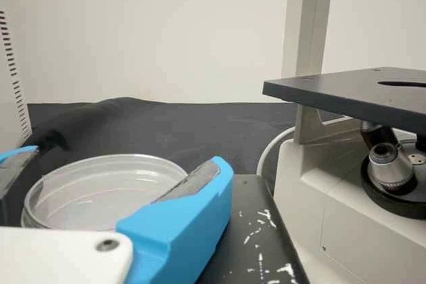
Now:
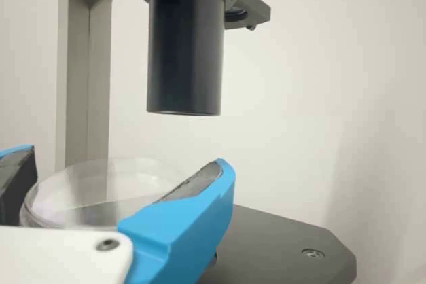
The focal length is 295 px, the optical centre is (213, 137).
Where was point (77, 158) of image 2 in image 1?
[305, 35]
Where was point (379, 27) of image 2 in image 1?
out of view
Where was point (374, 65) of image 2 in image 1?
out of view
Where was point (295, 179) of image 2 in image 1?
out of view
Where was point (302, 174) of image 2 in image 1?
out of view
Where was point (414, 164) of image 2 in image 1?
out of view
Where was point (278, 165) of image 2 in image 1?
out of view
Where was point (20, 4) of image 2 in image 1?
out of view
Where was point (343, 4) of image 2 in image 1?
out of view
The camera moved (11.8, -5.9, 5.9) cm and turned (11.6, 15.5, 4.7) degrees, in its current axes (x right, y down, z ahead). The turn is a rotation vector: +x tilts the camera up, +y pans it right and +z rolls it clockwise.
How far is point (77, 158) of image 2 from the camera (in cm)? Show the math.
In image 1: (305, 35)
Lens distortion: small
With the camera's turn undone = (305, 35) rotated by (-11.6, -15.5, -4.7) degrees = (214, 98)
Disparity in x = 214 − 77 = 137 px
Pixels from centre = 214 − 213 = 1 px
Depth = (focal length × move right − pixels from centre × move ahead) ÷ disparity = (295 × 11.8 − 1 × 5.9) ÷ 137 = (3481 − 5.9) ÷ 137 = 3475.1 ÷ 137 = 25.4 cm
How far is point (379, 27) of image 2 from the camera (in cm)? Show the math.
In image 1: out of view, so can't triangulate
Depth ≈ 28.3 cm
